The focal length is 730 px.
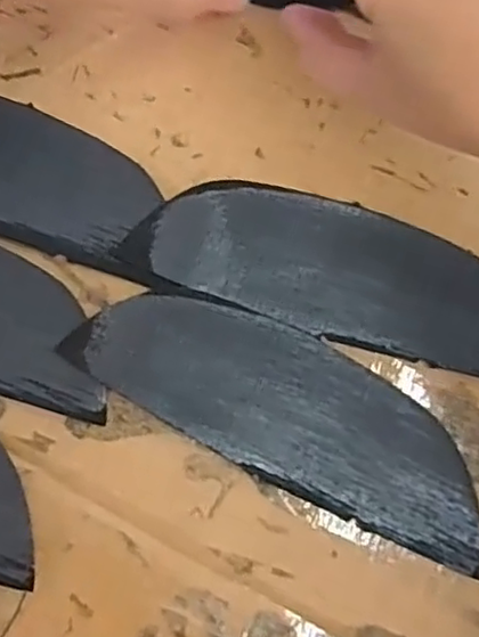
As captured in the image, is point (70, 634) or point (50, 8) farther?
point (50, 8)

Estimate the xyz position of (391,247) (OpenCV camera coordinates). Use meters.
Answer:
(0.053, -0.026, 0.262)

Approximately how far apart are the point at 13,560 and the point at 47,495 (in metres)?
0.020

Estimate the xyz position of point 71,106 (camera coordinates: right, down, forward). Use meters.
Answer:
(-0.061, -0.077, 0.252)

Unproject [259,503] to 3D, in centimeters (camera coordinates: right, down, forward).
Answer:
(0.5, 5.7, 24.5)

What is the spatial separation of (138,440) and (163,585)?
0.140 feet

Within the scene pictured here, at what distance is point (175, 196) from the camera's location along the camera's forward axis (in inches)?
9.95

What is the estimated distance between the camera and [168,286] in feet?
0.816

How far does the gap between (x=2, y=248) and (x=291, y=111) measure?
0.116 metres

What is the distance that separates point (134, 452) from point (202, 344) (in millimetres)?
41

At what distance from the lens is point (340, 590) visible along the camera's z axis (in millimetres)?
246

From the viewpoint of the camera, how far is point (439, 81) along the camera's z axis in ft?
0.663

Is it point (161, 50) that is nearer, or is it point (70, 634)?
point (70, 634)

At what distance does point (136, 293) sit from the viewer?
24.7cm

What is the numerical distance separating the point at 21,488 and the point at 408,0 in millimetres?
184

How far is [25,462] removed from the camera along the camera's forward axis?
0.774ft

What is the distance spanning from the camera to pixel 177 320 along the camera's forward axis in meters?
0.247

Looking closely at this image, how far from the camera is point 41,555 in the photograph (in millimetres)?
233

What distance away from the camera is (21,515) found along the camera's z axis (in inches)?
9.13
